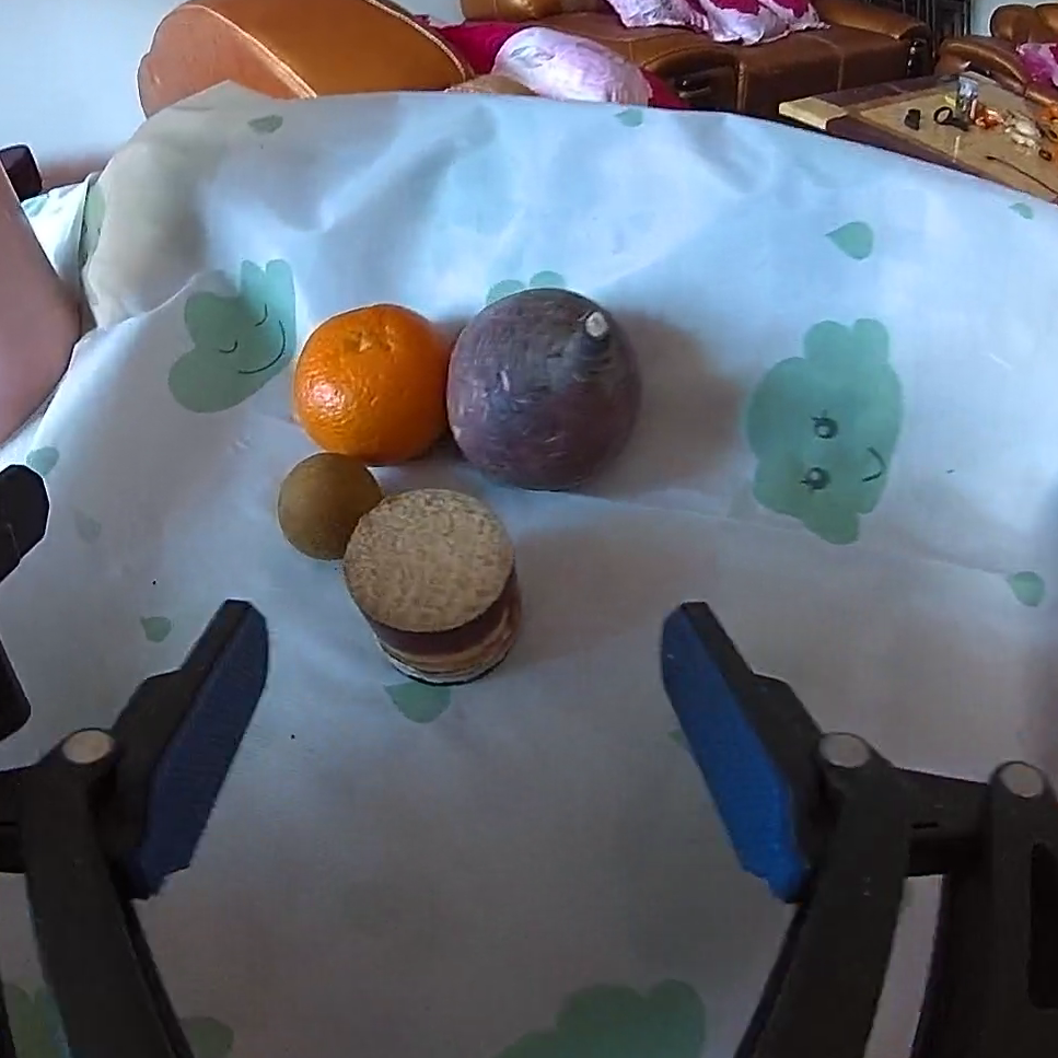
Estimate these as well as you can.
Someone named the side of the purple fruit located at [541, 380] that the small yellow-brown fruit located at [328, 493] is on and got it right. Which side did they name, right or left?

left

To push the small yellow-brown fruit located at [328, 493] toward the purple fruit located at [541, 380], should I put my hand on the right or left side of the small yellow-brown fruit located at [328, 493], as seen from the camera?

left

